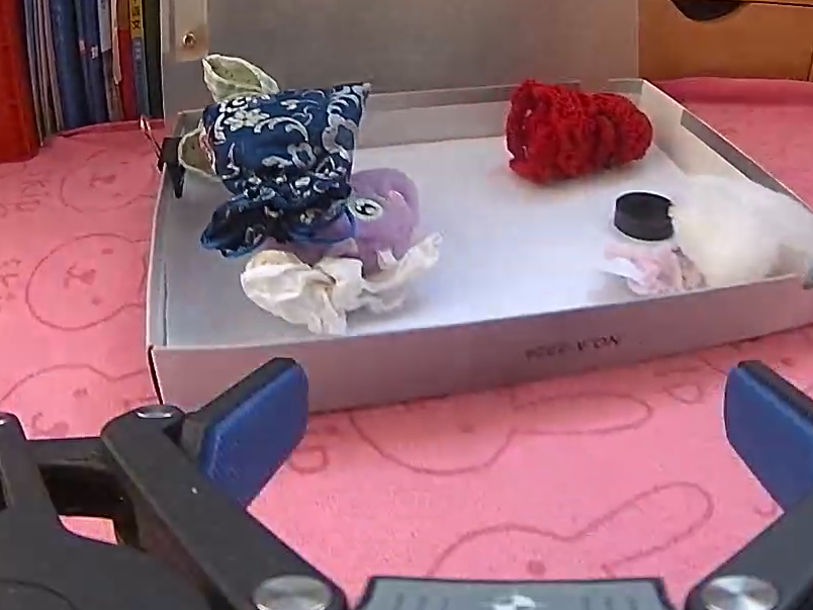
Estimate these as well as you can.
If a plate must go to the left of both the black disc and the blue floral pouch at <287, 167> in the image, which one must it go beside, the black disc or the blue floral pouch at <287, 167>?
the blue floral pouch
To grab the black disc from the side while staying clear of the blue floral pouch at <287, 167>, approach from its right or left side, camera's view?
right
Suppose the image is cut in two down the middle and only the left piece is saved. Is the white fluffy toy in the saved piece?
no
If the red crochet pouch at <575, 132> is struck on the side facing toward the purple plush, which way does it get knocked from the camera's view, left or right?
right
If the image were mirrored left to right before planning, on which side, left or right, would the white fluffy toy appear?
left
